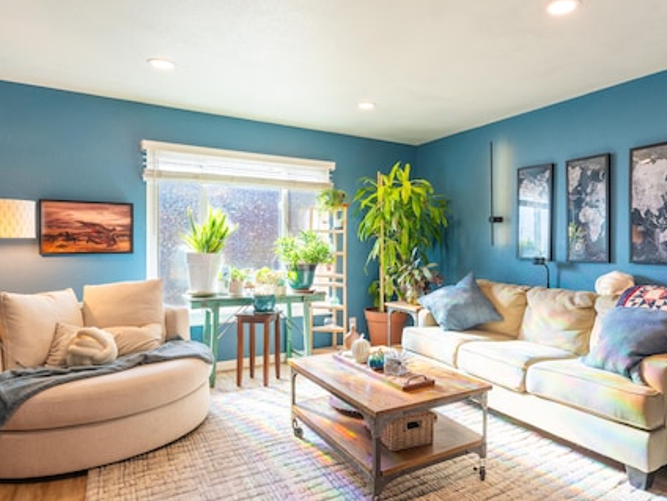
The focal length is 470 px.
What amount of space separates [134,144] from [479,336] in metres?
3.36

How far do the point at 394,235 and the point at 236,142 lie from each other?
1.80 m

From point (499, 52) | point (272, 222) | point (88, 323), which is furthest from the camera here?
point (272, 222)

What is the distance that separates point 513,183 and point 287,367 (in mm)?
2787

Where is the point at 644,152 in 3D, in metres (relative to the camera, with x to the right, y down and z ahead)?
(2.24, -0.71, 3.12)

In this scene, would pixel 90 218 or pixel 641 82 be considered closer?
pixel 641 82

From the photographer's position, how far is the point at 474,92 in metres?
3.67

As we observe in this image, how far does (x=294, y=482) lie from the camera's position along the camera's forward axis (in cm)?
247

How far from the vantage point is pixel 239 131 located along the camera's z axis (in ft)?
15.7

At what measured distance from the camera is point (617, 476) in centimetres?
233

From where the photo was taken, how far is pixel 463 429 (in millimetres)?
2528

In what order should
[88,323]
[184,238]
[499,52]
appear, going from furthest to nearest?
[184,238] > [88,323] > [499,52]

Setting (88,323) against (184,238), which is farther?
(184,238)

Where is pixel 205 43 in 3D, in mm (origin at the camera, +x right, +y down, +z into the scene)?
(-756, -1258, 3002)

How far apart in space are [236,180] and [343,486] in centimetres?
315

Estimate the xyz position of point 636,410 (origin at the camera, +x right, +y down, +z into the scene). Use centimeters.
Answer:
(151, 80, 217)

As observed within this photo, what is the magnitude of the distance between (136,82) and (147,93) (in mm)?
272

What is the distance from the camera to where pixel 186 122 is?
4.57 metres

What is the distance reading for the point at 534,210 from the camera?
4040mm

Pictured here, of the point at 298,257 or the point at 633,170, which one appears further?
the point at 298,257

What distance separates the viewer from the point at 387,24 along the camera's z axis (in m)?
2.59

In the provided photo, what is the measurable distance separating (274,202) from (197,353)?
7.13ft

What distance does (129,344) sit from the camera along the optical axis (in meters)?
3.33
